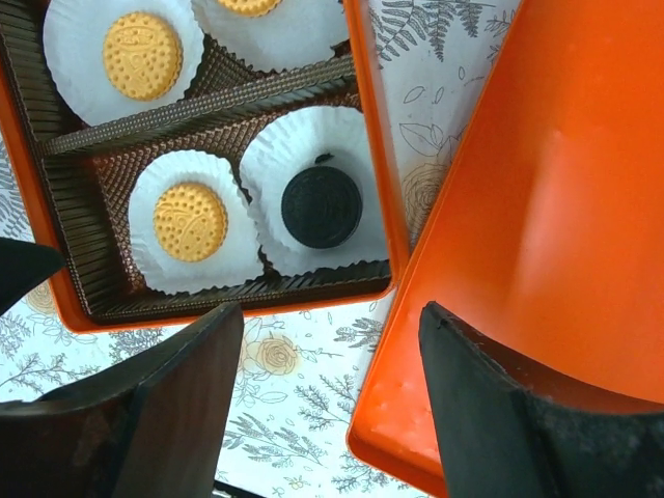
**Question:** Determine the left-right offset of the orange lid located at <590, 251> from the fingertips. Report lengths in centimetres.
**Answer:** 14 cm to the right.

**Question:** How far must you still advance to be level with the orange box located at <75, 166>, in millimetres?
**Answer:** 138 mm.

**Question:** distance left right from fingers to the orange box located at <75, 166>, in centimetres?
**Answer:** 16 cm to the left.

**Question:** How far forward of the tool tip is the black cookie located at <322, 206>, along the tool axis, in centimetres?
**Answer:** 10 cm.

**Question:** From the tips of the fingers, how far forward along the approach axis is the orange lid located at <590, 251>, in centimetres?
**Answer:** 7 cm.

